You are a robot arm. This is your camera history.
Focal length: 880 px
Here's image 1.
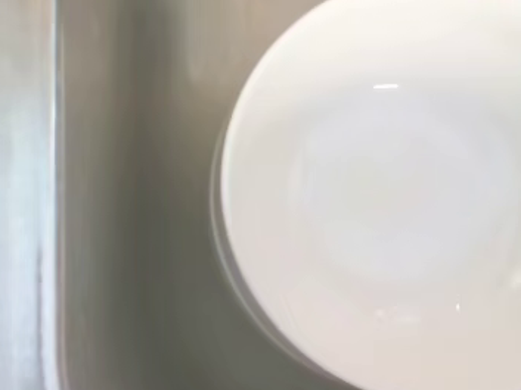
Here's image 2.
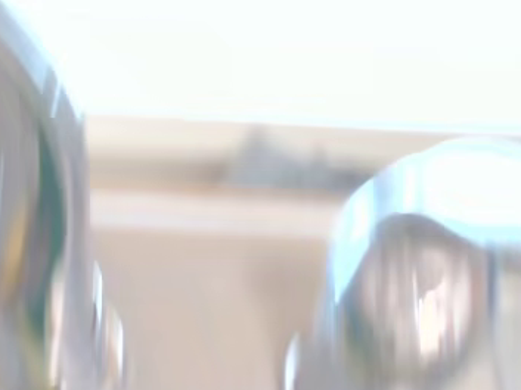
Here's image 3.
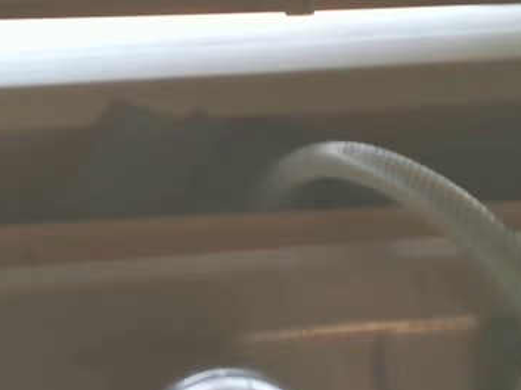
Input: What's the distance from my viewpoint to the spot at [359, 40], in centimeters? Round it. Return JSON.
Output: {"answer_cm": 42}
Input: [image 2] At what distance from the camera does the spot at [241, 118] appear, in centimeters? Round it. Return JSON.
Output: {"answer_cm": 49}
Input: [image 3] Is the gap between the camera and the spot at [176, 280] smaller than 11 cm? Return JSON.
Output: {"answer": false}
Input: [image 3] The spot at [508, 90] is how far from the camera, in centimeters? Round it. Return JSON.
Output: {"answer_cm": 43}
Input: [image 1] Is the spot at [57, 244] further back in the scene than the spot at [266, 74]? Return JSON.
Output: {"answer": false}
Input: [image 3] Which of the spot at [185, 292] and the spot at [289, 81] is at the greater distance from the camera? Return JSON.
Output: {"answer": "spot at [289, 81]"}
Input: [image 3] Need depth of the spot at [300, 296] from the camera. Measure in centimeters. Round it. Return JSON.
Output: {"answer_cm": 26}
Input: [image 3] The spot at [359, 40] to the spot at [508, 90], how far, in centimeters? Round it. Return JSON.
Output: {"answer_cm": 8}
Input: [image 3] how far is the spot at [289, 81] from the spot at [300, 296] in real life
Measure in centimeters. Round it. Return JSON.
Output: {"answer_cm": 17}
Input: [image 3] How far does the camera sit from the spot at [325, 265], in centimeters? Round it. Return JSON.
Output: {"answer_cm": 26}
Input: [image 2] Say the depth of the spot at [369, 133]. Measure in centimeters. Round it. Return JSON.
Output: {"answer_cm": 50}
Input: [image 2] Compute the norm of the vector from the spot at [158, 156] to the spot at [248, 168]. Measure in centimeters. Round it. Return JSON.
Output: {"answer_cm": 5}
